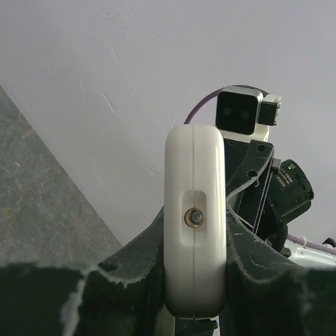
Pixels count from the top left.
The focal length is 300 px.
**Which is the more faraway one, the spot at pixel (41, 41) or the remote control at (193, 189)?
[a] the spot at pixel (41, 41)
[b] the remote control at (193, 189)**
[a]

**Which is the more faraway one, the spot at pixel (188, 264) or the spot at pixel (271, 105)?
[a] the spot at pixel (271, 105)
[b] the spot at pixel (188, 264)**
[a]

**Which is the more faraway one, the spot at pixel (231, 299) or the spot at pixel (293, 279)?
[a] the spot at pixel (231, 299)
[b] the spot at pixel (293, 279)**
[a]

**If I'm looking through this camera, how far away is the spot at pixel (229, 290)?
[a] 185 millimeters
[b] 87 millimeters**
[b]

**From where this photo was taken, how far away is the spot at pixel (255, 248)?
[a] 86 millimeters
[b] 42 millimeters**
[a]

